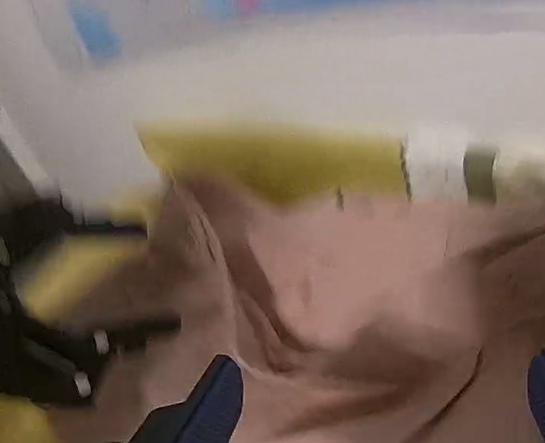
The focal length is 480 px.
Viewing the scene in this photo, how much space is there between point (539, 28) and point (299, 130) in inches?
9.37

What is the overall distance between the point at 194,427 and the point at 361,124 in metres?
0.316

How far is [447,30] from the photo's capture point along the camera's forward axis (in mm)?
259

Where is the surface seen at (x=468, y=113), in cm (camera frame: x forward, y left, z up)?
(29.1, -12.7, 7.4)

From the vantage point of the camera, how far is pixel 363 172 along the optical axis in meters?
0.384

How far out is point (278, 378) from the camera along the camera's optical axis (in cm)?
25.8

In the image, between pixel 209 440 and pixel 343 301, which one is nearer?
pixel 209 440

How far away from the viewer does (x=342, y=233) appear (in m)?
0.307

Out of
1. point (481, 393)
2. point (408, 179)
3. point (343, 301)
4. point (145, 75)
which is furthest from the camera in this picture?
point (145, 75)

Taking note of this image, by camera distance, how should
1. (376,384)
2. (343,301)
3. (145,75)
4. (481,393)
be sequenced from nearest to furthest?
(481,393) → (376,384) → (343,301) → (145,75)

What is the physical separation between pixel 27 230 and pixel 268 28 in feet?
0.764

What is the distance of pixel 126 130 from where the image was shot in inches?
27.45

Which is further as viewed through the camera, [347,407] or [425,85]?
[425,85]

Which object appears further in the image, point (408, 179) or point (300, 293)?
point (408, 179)

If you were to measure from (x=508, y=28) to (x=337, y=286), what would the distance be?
0.602ft

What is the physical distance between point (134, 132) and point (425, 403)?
59.1 cm

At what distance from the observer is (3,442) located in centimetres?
33.9

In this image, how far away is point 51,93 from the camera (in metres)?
0.838

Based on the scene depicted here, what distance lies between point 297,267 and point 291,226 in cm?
3.3

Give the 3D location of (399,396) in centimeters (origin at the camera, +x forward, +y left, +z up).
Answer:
(22.1, -6.1, -8.8)

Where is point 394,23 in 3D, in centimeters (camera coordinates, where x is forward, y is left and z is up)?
(28.1, -7.3, 12.8)

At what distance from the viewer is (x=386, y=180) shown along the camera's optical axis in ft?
1.217

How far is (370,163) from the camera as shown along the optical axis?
37.5 centimetres
